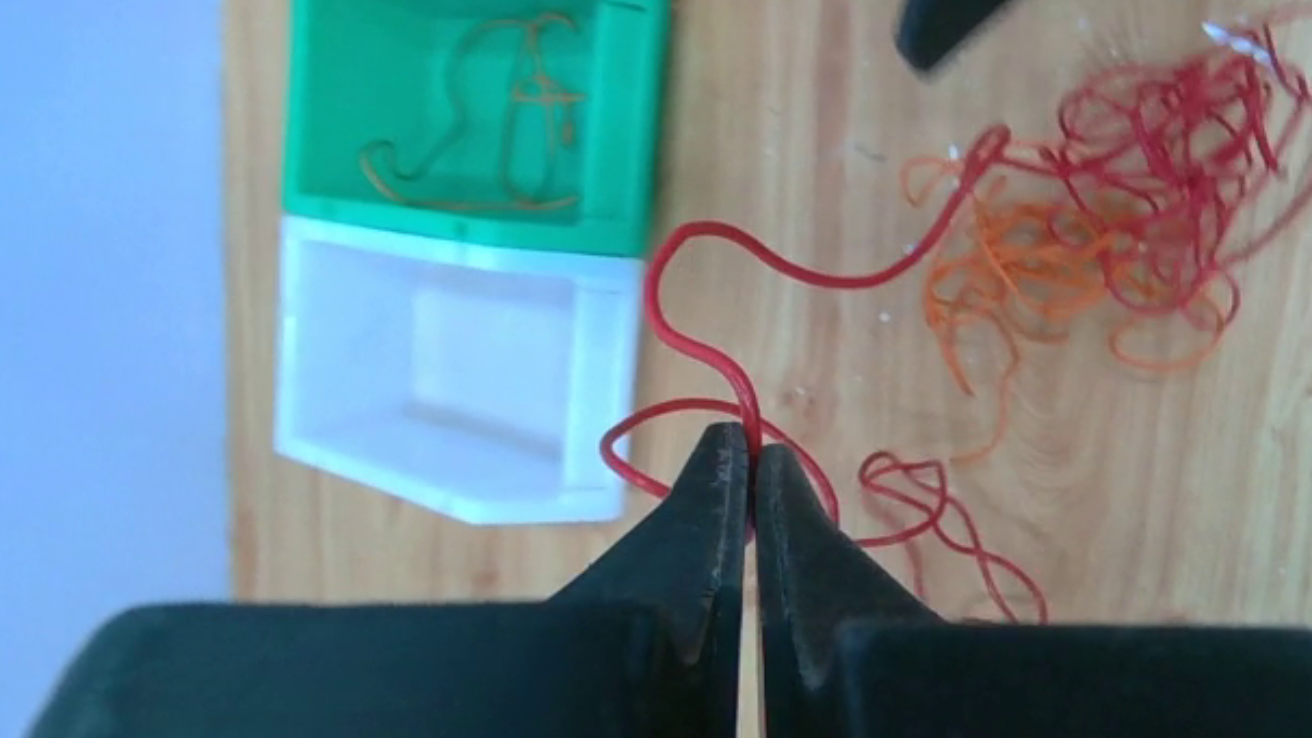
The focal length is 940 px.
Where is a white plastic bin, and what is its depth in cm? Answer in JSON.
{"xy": [455, 347], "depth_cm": 50.9}
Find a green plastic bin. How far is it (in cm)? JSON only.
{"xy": [520, 174], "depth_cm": 47.6}
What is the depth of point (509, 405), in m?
0.49
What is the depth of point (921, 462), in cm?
38.5
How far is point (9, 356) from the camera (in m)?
0.52
